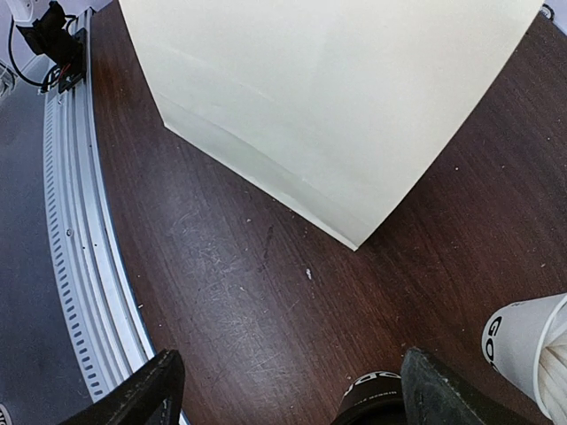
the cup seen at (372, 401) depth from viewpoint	13 centimeters
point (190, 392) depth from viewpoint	25 centimeters
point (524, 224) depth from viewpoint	23 centimeters
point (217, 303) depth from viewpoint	27 centimeters
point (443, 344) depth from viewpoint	22 centimeters
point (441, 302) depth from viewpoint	23 centimeters
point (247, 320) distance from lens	26 centimeters
